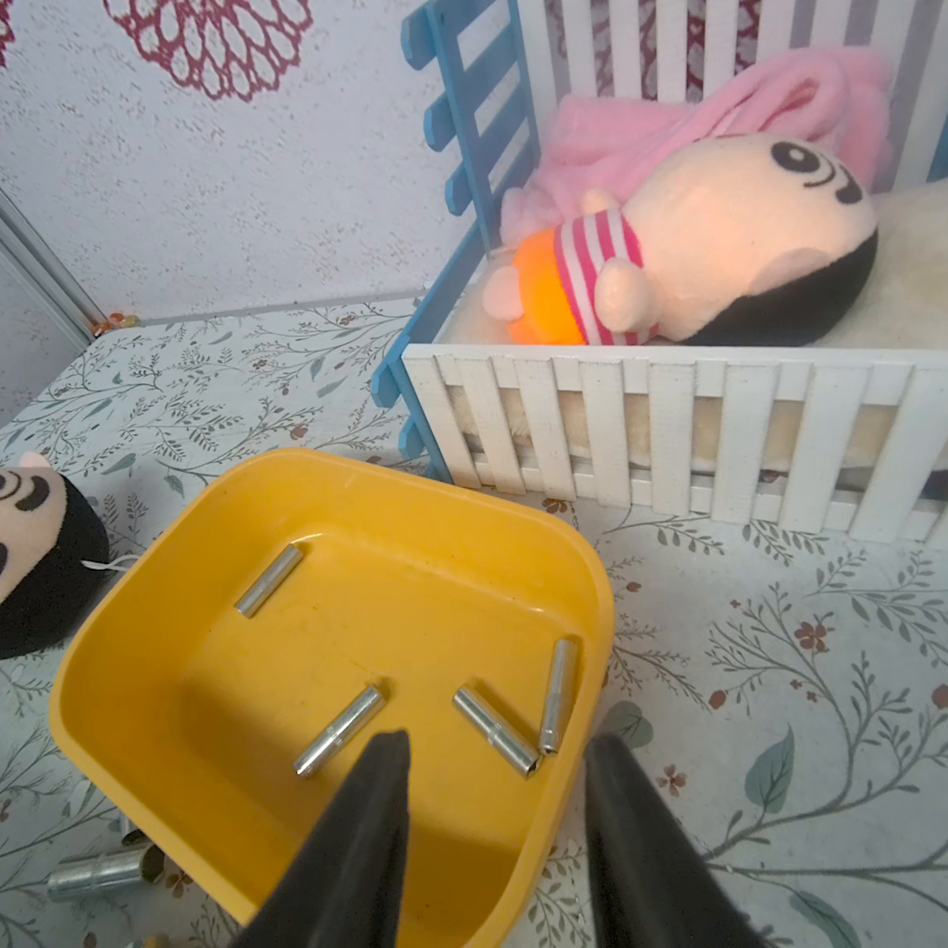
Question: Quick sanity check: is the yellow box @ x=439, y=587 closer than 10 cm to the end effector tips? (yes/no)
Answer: no

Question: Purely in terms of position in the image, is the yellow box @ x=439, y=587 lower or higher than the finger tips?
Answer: higher

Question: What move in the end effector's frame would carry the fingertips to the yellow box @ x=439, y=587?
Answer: left 3.2 cm, then down 10.5 cm, then forward 17.8 cm

